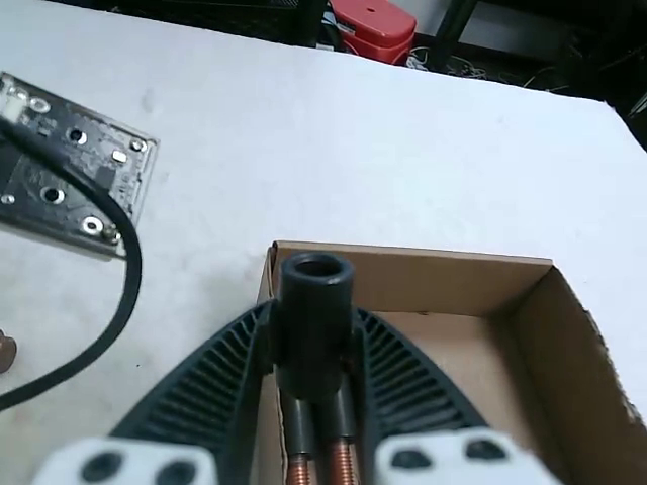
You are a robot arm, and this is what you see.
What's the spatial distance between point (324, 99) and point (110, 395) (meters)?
0.297 metres
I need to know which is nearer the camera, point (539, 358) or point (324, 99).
Point (539, 358)
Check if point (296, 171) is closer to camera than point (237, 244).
No
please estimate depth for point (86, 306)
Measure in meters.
0.220 metres
